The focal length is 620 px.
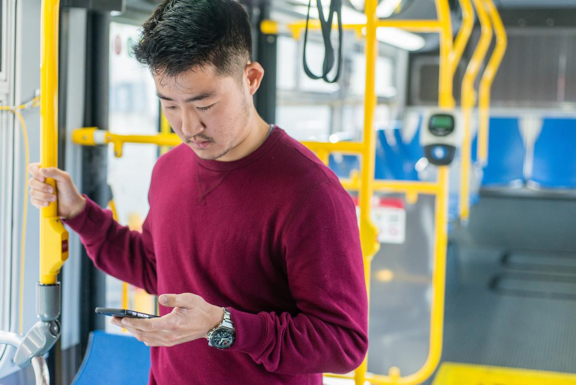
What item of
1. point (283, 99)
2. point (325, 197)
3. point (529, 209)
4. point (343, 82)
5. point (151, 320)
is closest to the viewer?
point (151, 320)

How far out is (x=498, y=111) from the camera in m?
8.77

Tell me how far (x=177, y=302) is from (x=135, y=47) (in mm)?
569

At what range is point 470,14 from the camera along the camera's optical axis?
3723 mm

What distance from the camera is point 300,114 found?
13.6ft

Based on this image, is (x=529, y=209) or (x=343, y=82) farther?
(x=529, y=209)

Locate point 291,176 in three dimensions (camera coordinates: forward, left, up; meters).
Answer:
(1.37, -0.01, 0.04)

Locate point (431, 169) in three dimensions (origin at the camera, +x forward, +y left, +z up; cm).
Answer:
(585, -135, 21)

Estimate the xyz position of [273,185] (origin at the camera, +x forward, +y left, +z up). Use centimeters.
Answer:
(137, 3, 1)

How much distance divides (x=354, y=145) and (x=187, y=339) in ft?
3.34

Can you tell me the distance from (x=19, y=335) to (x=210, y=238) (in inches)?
23.4

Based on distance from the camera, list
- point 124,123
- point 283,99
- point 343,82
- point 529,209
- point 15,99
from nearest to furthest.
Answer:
1. point 15,99
2. point 124,123
3. point 283,99
4. point 343,82
5. point 529,209

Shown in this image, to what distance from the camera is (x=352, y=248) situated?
1.35 m

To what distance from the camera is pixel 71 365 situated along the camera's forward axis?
209cm

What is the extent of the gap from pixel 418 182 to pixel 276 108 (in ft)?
3.38

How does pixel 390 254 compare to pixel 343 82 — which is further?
pixel 343 82

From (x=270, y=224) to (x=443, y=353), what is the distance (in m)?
3.69

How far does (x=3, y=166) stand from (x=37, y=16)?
1.45ft

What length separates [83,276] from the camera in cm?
212

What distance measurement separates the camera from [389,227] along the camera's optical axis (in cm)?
421

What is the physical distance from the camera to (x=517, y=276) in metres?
6.86

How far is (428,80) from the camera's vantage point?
932cm

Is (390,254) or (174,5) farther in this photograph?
(390,254)
